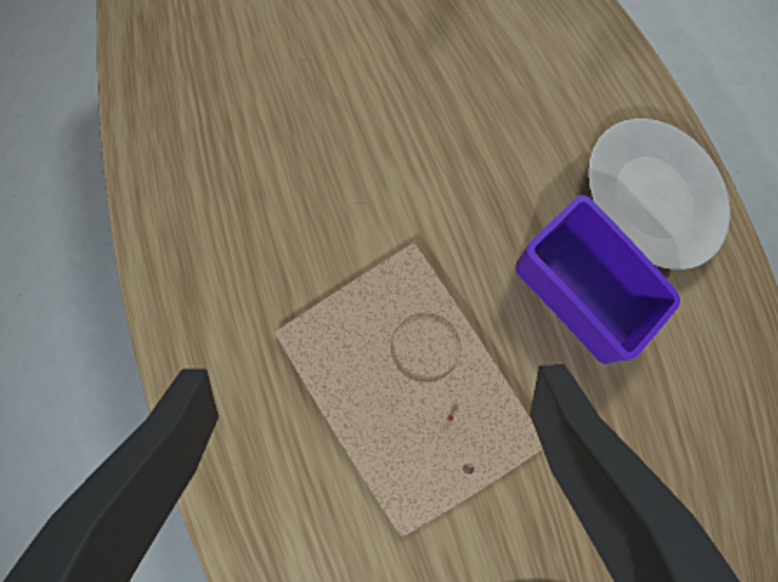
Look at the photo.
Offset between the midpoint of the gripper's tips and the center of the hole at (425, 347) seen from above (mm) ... 40 millimeters
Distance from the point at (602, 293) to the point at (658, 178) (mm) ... 130 millimeters
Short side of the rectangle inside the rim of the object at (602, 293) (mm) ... 60 millimeters
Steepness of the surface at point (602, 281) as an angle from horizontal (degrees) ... 0 deg
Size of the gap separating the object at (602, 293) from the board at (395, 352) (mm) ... 57 millimeters
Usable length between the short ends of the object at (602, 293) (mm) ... 104 millimeters
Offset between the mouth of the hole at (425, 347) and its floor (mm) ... 4 millimeters
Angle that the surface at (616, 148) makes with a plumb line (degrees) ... 59 deg
